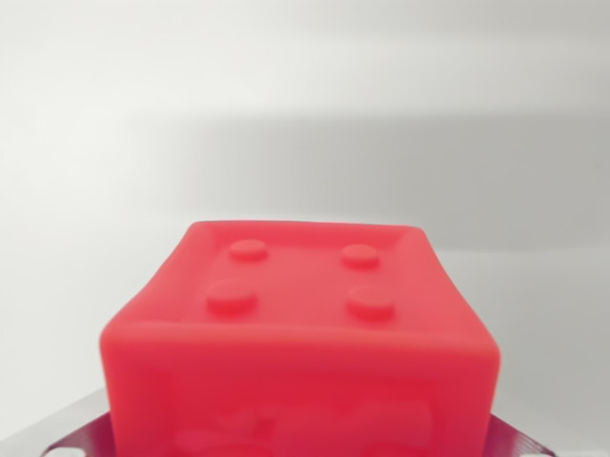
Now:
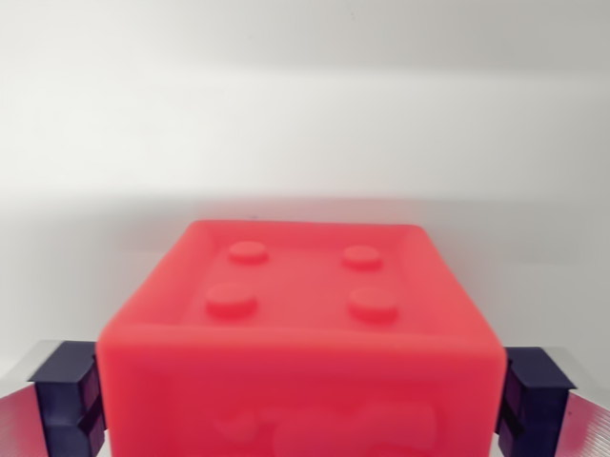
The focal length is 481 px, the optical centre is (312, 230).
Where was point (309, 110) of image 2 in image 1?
[332, 62]
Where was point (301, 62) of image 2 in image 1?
[328, 36]
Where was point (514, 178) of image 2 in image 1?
[441, 97]
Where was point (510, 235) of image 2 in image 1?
[440, 129]
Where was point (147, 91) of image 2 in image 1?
[248, 53]
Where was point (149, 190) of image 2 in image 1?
[246, 107]
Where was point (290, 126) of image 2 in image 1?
[322, 70]
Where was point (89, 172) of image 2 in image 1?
[215, 98]
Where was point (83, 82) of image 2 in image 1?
[215, 49]
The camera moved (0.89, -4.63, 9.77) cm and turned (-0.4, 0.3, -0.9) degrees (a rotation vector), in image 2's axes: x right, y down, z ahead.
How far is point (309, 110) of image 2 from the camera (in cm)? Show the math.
Same point in image 1: (332, 62)
Lens distortion: small
Without the rotation = (332, 62) rotated by (0.4, -0.3, 0.9) degrees = (332, 59)
Parallax in y = 59 - 110 = -51 px
Pixels from centre = 59 - 230 = -171 px
Depth = (focal length * move down - pixels from centre * move ahead) / parallax = (481 * (-4.63) - (-171) * 9.77) / (-51) = (-2227.03 - (-1670.67)) / (-51) = -556.36 / (-51) = 10.9 cm
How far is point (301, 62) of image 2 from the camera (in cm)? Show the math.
Same point in image 1: (328, 36)
Lens distortion: small
Without the rotation = (328, 36) rotated by (0.4, -0.3, 0.9) degrees = (329, 32)
Parallax in y = 32 - 62 = -30 px
Pixels from centre = 32 - 230 = -198 px
Depth = (focal length * move down - pixels from centre * move ahead) / parallax = (481 * (-4.63) - (-198) * 9.77) / (-30) = (-2227.03 - (-1934.46)) / (-30) = -292.57 / (-30) = 9.8 cm
